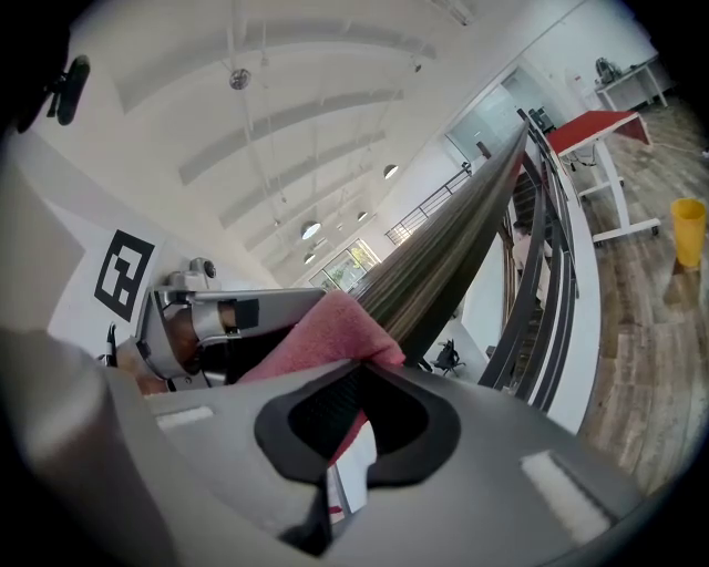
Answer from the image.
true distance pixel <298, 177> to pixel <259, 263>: 2.8m
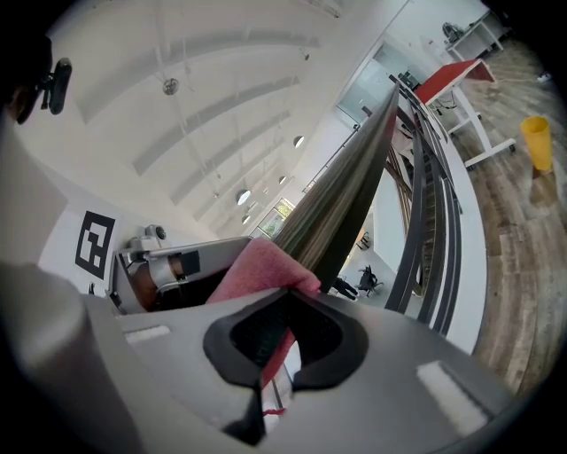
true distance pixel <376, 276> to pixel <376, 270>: 0.2m
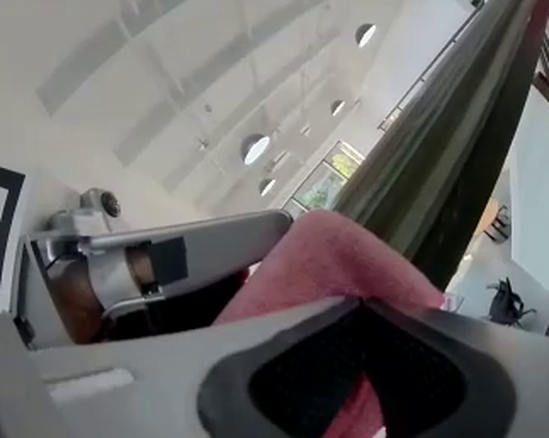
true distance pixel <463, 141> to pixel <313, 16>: 4.8m
